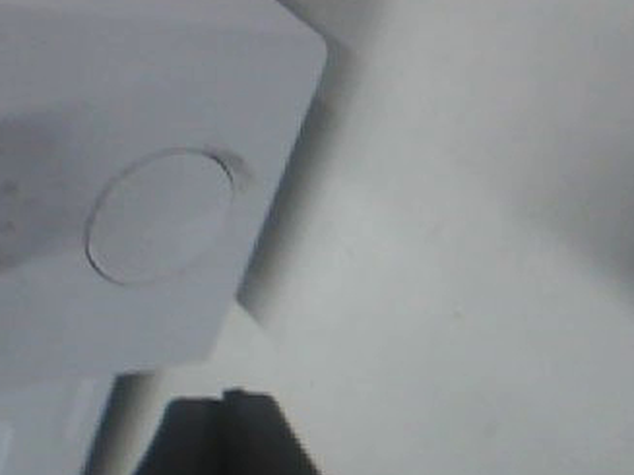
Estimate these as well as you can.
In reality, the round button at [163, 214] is 35 millimetres wide.
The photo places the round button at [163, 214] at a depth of 207 millimetres.
